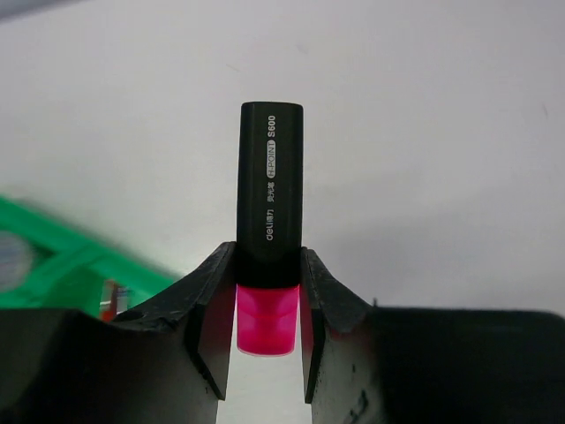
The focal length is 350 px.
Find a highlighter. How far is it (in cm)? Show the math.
Location: (271, 132)
Endpoints: (265, 355), (272, 103)
Span in the image = √((272 - 265)² + (355 - 103)²) = 252 px
True span ≈ 10.0 cm
Depth = focal length · true span / span in the image = 350 · 10.0 / 252 = 13.9 cm
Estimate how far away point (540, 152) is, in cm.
37.0
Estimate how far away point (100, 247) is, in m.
0.336
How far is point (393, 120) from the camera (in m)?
0.381
